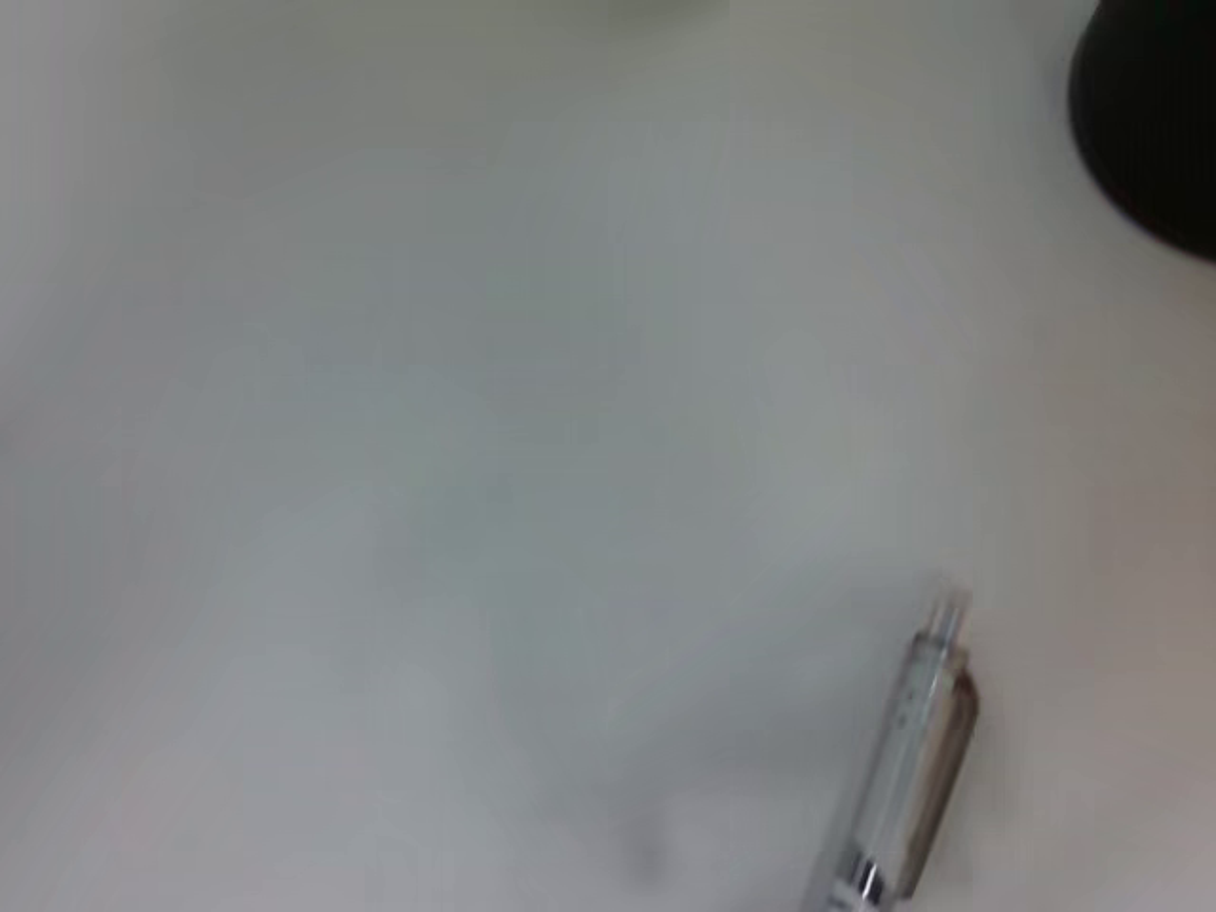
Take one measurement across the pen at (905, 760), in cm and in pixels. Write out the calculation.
Actual size ≈ 1.7 cm
Opposite edges: (872, 748), (957, 781)
Apparent size = √((957 − 872)² + (781 − 748)²) = 91 px
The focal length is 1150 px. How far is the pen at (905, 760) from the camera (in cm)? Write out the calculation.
Distance from the camera = focal length × actual size ÷ apparent size = 1150 × 1.7 ÷ 91 = 21.5 cm
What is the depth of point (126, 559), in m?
0.251
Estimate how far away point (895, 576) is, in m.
0.240
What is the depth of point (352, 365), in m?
0.259
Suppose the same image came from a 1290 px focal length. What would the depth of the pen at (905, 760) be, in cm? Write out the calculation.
Distance from the camera = focal length × actual size ÷ apparent size = 1290 × 1.7 ÷ 91 = 24.1 cm
